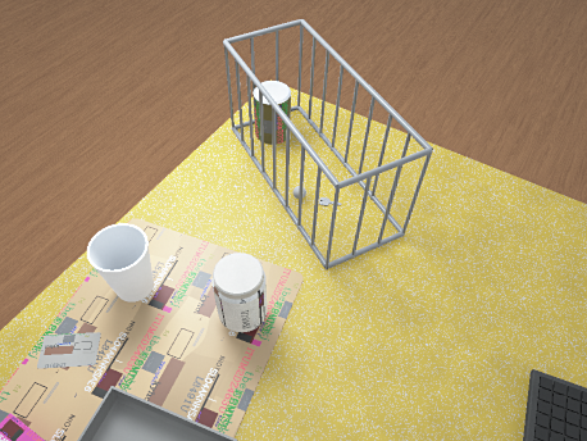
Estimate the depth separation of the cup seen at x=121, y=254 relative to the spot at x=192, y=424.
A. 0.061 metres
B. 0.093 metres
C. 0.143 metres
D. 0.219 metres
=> C
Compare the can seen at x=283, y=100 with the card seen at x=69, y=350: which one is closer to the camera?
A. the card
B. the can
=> A
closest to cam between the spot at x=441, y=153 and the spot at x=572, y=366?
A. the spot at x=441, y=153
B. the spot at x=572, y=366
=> B
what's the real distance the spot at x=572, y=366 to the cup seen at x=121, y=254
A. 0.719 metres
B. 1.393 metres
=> A
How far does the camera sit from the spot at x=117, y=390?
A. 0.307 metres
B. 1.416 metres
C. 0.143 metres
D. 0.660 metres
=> D
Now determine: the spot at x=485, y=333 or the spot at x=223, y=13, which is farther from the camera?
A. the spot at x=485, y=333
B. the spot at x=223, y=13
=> B
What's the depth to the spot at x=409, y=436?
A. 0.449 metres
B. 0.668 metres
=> B
